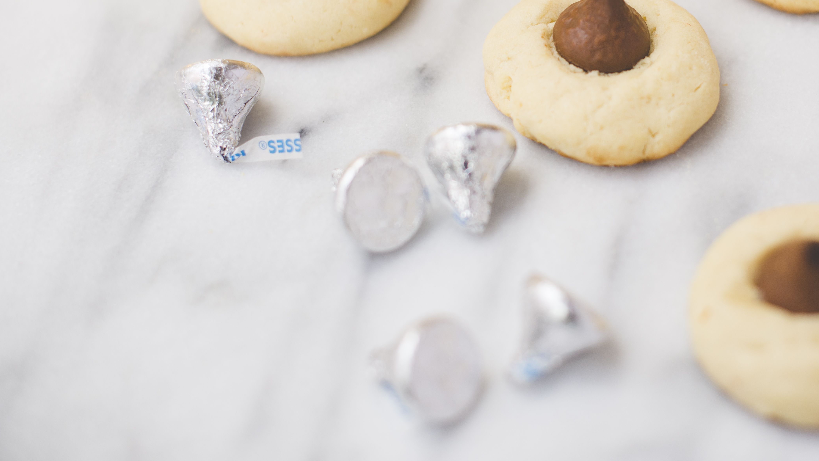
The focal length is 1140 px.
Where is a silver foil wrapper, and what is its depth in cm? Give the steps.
Pixel: (433, 369)
Opposite edges: (390, 346), (478, 398)
Span in the image = √((478 - 390)² + (398 - 346)²) = 102 px
True span ≈ 2.1 cm
Depth = focal length × true span / span in the image = 1140 × 2.1 / 102 = 23.5 cm
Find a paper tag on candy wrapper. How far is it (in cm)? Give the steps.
Pixel: (269, 149)
Opposite edges: (230, 156), (300, 144)
Span in the image = √((300 - 230)² + (156 - 144)²) = 71 px
True span ≈ 1.8 cm
Depth = focal length × true span / span in the image = 1140 × 1.8 / 71 = 28.9 cm
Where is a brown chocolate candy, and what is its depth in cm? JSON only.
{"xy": [809, 279], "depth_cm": 23.3}
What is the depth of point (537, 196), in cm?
27.1
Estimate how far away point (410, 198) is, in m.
0.258
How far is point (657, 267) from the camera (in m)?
0.257
